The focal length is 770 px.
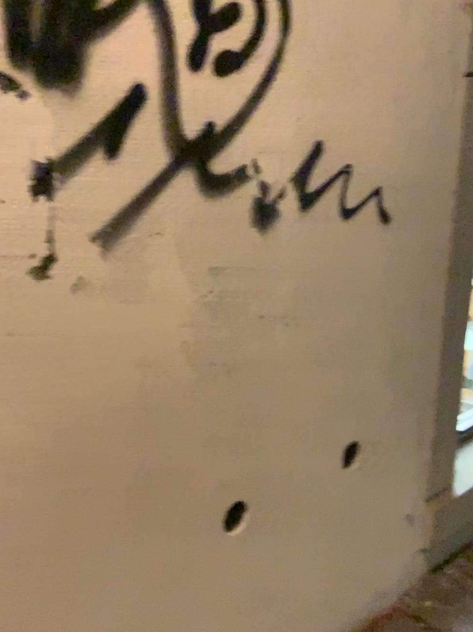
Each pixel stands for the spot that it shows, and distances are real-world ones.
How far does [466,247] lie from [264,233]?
2.69 feet

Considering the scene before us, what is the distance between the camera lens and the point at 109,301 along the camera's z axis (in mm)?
1234

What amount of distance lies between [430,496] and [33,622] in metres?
1.32

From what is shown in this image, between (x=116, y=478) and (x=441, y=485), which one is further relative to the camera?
(x=441, y=485)

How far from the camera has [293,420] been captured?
167 cm

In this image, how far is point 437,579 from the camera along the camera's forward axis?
2.27 m

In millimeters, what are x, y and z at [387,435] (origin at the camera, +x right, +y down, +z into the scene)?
(390, 308, 1991)

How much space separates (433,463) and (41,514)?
1326mm

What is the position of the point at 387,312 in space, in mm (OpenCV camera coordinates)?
(363, -8, 1863)

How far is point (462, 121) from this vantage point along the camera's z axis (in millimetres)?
1929

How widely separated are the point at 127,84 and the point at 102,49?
0.22ft

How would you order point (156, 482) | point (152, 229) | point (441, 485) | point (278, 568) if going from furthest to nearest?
point (441, 485) → point (278, 568) → point (156, 482) → point (152, 229)

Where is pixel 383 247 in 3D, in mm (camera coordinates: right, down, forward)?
(340, -158, 1790)

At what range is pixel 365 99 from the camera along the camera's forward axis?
1618 millimetres

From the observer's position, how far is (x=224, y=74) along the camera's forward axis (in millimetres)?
1319

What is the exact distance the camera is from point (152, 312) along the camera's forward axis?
1.31m

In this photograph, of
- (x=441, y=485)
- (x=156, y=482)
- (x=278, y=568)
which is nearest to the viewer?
(x=156, y=482)

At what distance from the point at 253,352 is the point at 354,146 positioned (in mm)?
485

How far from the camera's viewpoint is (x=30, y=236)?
3.61 ft

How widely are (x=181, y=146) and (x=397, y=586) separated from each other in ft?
4.90

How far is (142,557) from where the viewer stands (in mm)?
1411

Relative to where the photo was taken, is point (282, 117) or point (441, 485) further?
point (441, 485)
